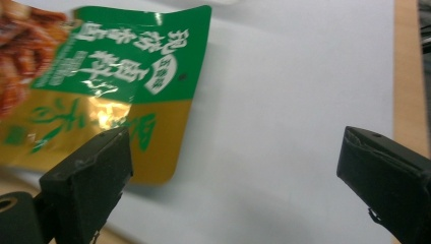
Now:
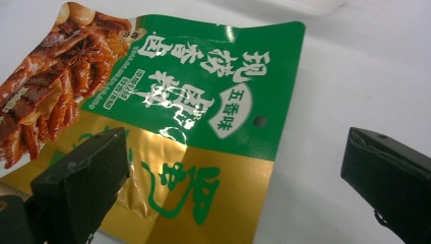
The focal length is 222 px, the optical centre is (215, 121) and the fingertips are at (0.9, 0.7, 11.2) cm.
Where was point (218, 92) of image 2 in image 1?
[151, 63]
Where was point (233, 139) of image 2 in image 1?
[164, 92]
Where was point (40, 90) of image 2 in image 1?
out of view
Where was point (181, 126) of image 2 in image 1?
[123, 91]
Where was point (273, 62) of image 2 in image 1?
[191, 36]
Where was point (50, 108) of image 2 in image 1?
out of view
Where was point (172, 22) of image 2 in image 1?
[104, 12]
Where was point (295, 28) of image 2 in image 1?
[205, 10]
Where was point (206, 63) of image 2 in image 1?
[139, 42]
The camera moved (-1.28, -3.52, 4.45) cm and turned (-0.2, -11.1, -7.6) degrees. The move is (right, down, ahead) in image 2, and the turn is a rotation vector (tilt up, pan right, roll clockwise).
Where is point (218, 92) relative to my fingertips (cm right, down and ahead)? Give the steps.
Same point in image 1: (151, 63)
Lens distortion: small
With the camera's turn undone = (151, 63) rotated by (0.2, 11.1, 7.6) degrees = (203, 59)
Disparity in y = 59 - 92 = -33 px
Pixels from centre = 59 - 121 = -62 px
Depth = (focal length * move down - pixels from centre * move ahead) / disparity = (222 * (-3.52) - (-62) * 4.45) / (-33) = (-781.44 - (-275.9)) / (-33) = -505.54 / (-33) = 15.3 cm
Right of the camera = (x - centre x) * depth / focal length = (218 - 215) * 15.3 / 222 = 0.2 cm
Down from the camera = (y - centre y) * depth / focal length = (92 - 121) * 15.3 / 222 = -2.0 cm
Offset = (right, down, depth) - fingertips = (0.2, -2.0, 15.3) - (0.9, 0.7, 11.2) = (-0.7, -2.7, 4.1) cm
Between the fingers? no
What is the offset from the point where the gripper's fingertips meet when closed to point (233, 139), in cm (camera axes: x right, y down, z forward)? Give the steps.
Same point in image 1: (164, 92)
Lens distortion: small
With the camera's turn undone = (164, 92) rotated by (0.2, 11.1, 7.6) degrees = (212, 88)
Disparity in y = 88 - 139 = -51 px
Pixels from centre = 88 - 121 = -33 px
Depth = (focal length * move down - pixels from centre * move ahead) / disparity = (222 * (-3.52) - (-33) * 4.45) / (-51) = (-781.44 - (-146.85)) / (-51) = -634.59 / (-51) = 12.4 cm
Right of the camera = (x - centre x) * depth / focal length = (233 - 215) * 12.4 / 222 = 1.0 cm
Down from the camera = (y - centre y) * depth / focal length = (139 - 121) * 12.4 / 222 = 1.0 cm
Offset = (right, down, depth) - fingertips = (1.0, 1.0, 12.4) - (0.9, 0.7, 11.2) = (0.1, 0.3, 1.2) cm
Between the fingers? maybe
